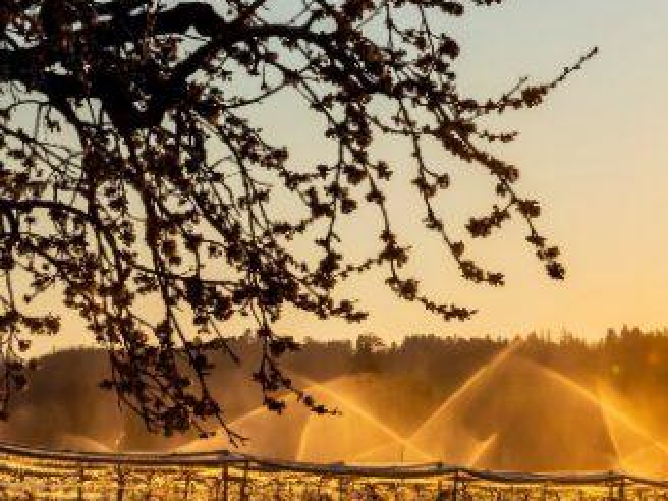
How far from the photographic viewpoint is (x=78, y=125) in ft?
41.1

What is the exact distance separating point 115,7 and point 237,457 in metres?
26.9

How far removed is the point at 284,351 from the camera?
1342cm

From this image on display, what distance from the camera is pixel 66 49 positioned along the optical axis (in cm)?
1124

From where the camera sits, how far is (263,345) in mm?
13665

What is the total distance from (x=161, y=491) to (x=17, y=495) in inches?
139

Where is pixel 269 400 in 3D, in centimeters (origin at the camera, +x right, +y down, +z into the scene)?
(-43, 101, 1353)

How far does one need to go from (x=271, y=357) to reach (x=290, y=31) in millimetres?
2243

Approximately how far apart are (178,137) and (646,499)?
40501mm

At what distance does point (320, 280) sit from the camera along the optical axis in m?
13.5

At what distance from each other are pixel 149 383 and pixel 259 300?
1334 mm

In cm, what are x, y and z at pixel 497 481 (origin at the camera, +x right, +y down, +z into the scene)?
(371, 522, 4536)

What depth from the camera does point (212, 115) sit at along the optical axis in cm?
1343

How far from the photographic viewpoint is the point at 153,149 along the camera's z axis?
12.7 m

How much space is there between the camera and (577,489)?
49.0 metres

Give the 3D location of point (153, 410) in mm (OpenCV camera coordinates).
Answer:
(-1283, 1138, 14326)

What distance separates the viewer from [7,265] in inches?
559
